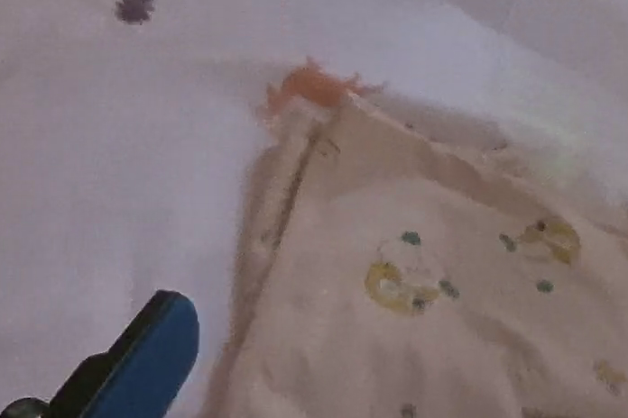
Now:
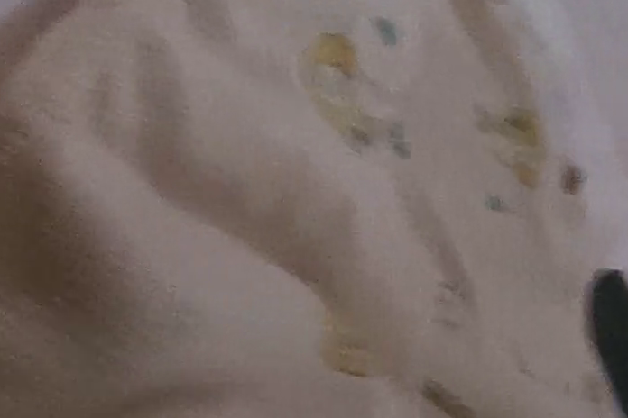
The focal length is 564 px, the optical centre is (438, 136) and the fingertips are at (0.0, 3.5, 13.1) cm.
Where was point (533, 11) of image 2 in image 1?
[539, 127]
